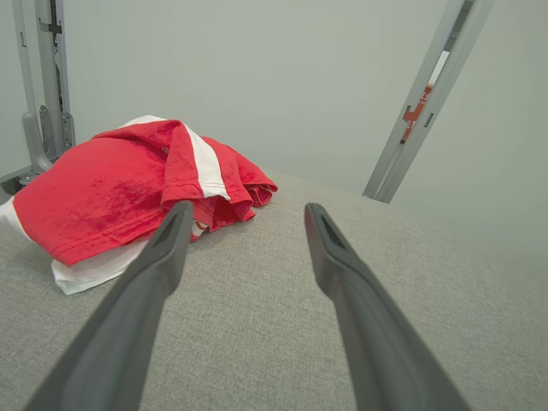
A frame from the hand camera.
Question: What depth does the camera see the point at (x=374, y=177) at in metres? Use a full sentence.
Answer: From the lens, the point at (x=374, y=177) is about 0.802 m away.

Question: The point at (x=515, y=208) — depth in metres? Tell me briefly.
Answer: The point at (x=515, y=208) is at a depth of 0.779 m.

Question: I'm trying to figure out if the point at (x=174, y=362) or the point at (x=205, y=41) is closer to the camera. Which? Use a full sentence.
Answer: Between the point at (x=205, y=41) and the point at (x=174, y=362), the nearer to the camera turns out to be the point at (x=174, y=362).

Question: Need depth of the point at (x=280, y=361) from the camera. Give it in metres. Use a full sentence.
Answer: The camera's distance to the point at (x=280, y=361) comes out to 0.213 m.

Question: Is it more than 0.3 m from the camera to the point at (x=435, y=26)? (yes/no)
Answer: yes

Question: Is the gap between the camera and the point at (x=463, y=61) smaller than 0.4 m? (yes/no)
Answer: no

